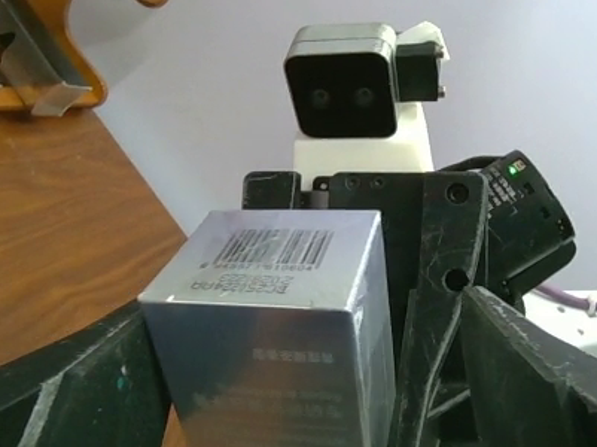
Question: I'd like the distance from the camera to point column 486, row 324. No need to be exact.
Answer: 121 mm

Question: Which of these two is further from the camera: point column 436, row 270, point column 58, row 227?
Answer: point column 58, row 227

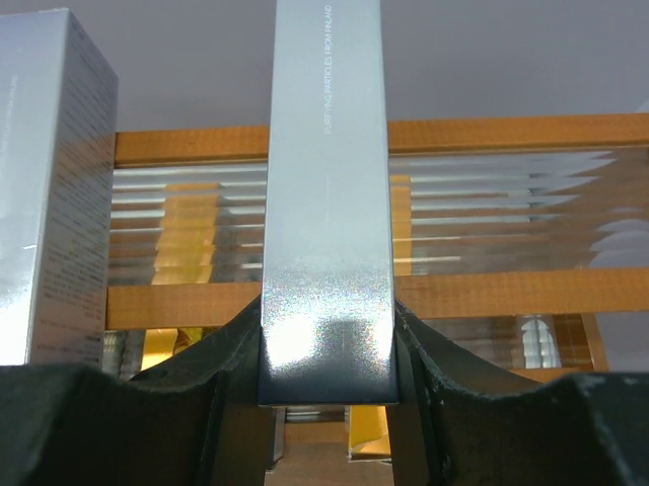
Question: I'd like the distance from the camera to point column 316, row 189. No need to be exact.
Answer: 123 mm

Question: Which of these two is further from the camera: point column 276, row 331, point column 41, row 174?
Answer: point column 41, row 174

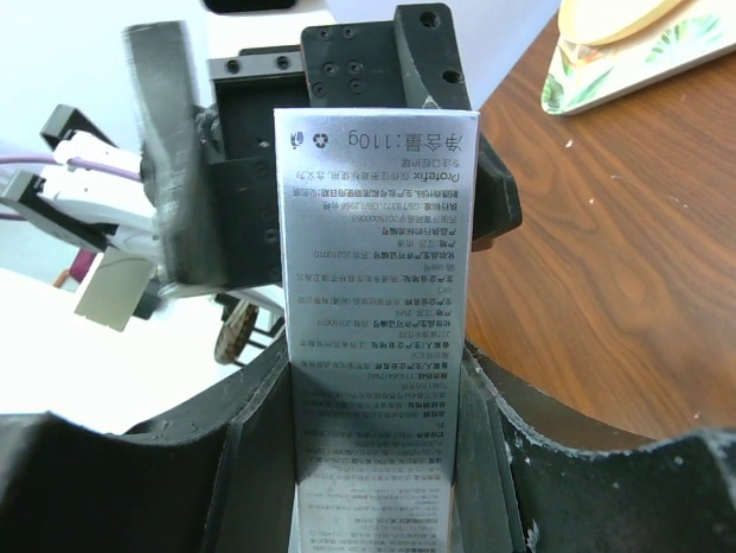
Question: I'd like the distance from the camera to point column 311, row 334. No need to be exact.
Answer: 110 mm

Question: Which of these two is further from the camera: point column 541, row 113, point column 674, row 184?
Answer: point column 541, row 113

